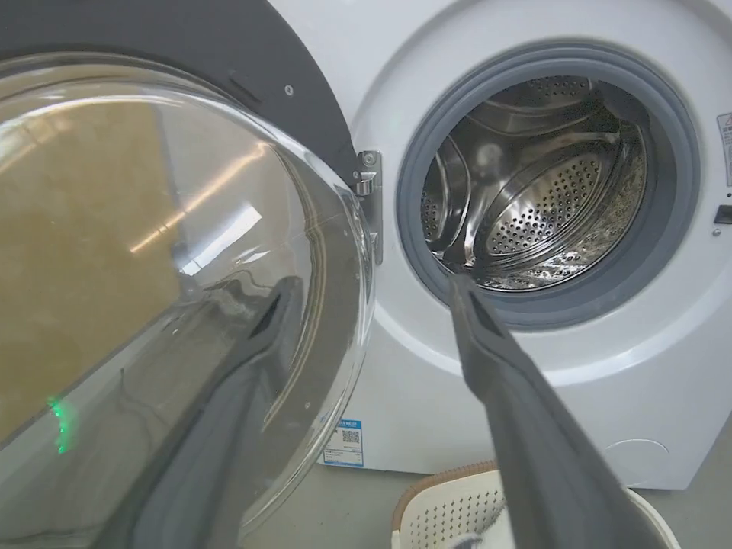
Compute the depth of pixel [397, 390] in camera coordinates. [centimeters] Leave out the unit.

53.9

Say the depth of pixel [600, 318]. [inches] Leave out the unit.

18.3

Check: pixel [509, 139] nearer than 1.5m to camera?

yes

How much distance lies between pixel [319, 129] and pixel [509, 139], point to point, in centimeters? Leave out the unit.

54.4

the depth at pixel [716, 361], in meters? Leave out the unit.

0.444

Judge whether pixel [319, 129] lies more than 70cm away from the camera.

no

